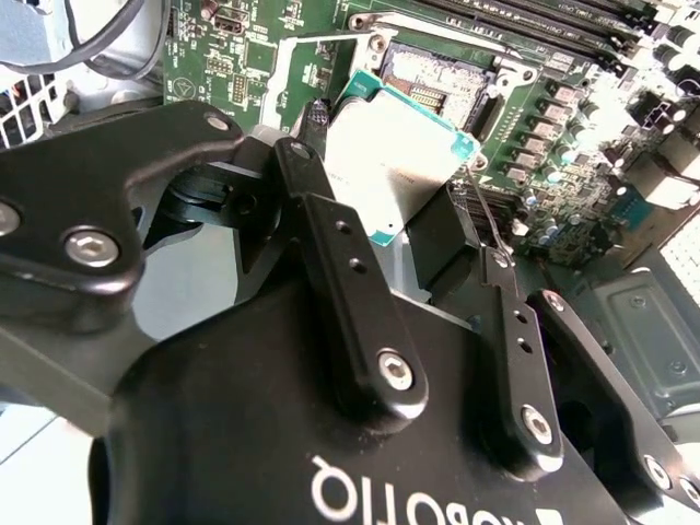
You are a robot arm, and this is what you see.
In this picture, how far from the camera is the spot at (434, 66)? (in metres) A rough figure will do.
About 0.22 m

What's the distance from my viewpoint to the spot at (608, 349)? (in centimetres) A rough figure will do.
About 25 cm

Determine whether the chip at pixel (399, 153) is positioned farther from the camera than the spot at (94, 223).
Yes

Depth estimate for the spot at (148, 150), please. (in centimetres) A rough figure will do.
About 9 cm

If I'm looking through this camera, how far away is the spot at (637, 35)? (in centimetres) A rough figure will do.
About 21 cm

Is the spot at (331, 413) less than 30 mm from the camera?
No

